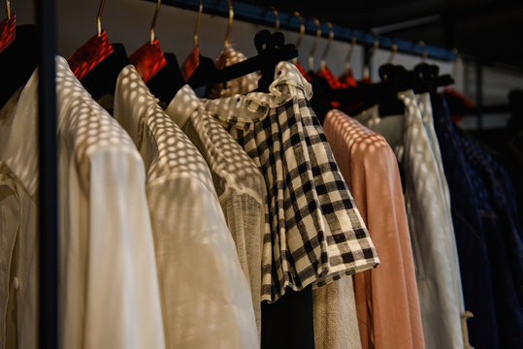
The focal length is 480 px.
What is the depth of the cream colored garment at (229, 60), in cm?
76.6
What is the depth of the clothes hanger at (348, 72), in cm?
99.4
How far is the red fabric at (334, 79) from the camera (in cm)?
94.4
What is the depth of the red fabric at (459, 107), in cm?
111.4
